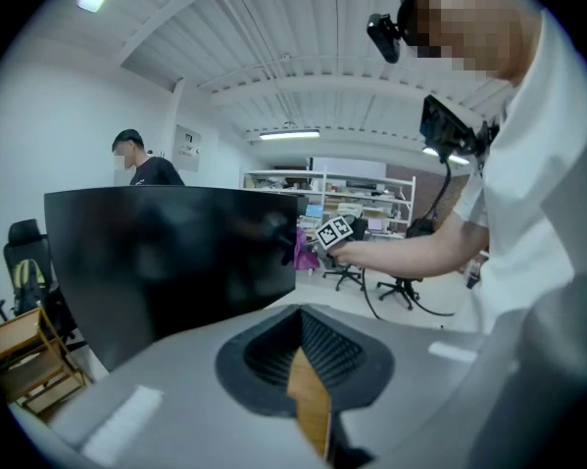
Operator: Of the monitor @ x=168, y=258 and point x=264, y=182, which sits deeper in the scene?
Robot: point x=264, y=182
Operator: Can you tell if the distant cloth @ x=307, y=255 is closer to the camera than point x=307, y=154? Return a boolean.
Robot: True
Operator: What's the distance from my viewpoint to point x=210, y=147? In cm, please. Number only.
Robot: 187.7
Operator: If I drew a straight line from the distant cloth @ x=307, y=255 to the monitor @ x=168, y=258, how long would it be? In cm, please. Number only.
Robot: 41.4
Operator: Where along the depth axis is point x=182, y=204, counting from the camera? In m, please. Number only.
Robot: 0.231
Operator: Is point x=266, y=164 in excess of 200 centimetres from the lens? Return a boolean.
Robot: True
